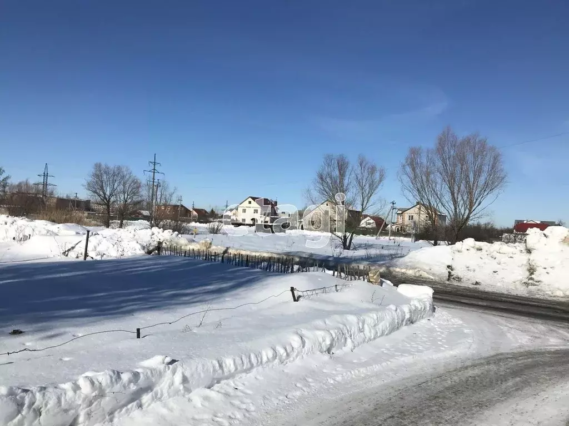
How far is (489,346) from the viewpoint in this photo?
26.6 feet

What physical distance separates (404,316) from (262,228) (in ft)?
137

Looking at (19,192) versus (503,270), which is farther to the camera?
(19,192)

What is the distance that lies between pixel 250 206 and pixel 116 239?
57.0 m

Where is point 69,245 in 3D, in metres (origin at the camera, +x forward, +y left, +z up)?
(16.84, 9.60, -1.45)

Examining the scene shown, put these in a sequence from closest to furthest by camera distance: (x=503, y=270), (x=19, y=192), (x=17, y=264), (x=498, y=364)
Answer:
(x=498, y=364)
(x=17, y=264)
(x=503, y=270)
(x=19, y=192)

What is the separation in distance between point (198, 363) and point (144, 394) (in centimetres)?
80

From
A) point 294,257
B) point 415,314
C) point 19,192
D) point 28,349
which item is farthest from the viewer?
point 19,192

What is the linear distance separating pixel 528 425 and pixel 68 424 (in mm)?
5193

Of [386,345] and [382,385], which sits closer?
[382,385]

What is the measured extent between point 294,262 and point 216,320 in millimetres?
15659

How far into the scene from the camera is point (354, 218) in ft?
103

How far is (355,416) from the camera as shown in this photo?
186 inches

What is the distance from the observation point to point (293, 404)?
4.89 m

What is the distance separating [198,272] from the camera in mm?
12758

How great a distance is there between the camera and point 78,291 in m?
9.13

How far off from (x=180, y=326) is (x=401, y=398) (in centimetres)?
397

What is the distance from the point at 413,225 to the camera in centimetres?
5175

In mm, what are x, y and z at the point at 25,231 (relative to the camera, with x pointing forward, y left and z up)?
(22078, 15120, -1056)

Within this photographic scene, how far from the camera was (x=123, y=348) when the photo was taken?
5301 millimetres

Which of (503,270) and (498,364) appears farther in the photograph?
(503,270)

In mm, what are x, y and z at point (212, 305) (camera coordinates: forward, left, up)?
(8727, 1663, -2150)

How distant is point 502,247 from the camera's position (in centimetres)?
1966
